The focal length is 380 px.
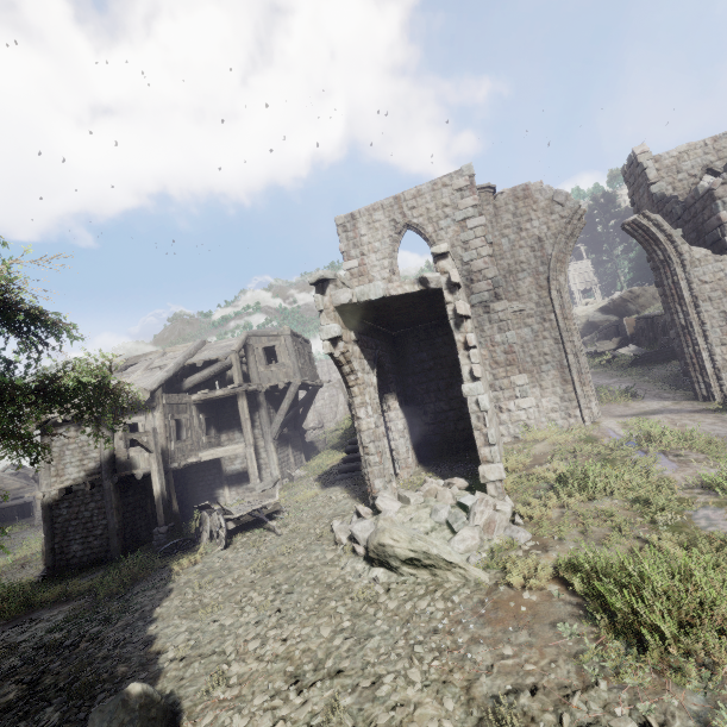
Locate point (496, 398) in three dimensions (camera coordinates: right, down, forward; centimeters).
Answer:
(499, 129, 1414)

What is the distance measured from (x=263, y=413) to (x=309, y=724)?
53.4ft

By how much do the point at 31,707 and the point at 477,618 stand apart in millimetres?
7307

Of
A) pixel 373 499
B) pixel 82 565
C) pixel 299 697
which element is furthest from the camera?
pixel 82 565

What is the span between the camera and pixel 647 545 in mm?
5858

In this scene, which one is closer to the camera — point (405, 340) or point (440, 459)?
point (440, 459)

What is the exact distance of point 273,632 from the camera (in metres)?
6.35

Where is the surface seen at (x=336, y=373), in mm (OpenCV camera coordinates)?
(-4334, 1548, 61096)

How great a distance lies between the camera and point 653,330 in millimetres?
27635

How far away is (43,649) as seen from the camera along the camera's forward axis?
8.27 m

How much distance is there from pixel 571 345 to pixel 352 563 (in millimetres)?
10757

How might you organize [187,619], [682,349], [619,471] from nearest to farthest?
[187,619] < [619,471] < [682,349]

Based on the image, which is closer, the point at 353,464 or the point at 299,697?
the point at 299,697

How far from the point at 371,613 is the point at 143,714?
3157 mm

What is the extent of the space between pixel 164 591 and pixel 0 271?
26.2 feet

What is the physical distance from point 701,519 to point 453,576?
166 inches

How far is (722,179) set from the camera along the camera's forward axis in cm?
1248

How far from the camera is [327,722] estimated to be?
171 inches

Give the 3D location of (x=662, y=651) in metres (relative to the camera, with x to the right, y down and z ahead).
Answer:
(3.23, 3.11, 4.05)

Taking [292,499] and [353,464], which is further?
[353,464]

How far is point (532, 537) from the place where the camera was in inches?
281

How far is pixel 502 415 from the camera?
1404 cm

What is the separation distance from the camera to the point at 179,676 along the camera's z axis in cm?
592
